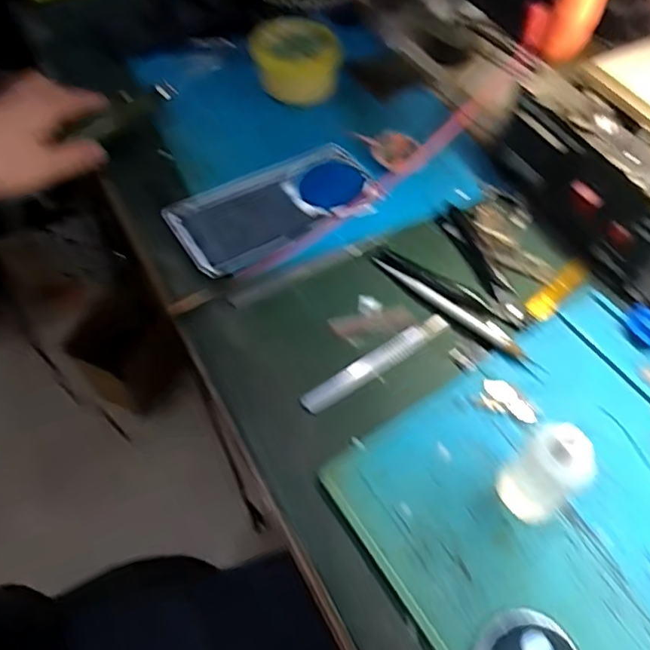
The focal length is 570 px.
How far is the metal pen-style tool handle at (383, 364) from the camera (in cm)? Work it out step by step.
Edge pixels: (303, 409), (444, 320)
Actual size across the line of sight ≈ 11.2 cm
Size in the image = √((444 − 303)² + (409 − 320)²) = 167 px
Distance = focal length × actual size / size in the image = 570 × 11.2 / 167 = 38.2 cm
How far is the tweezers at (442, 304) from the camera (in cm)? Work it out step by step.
Edge pixels: (374, 254), (528, 360)
Actual size across the line of sight ≈ 13.6 cm
Size in the image = √((528 − 374)² + (360 − 254)²) = 187 px
Distance = focal length × actual size / size in the image = 570 × 13.6 / 187 = 41.5 cm
